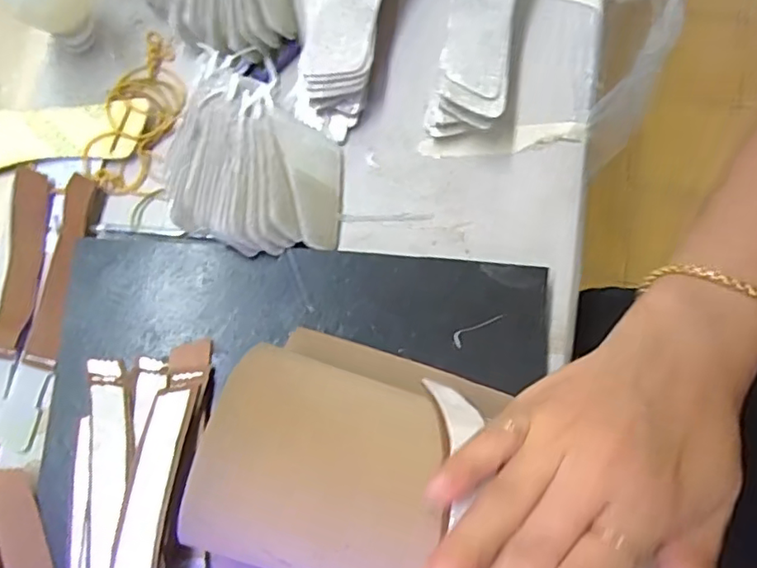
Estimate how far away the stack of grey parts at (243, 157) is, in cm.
37.3
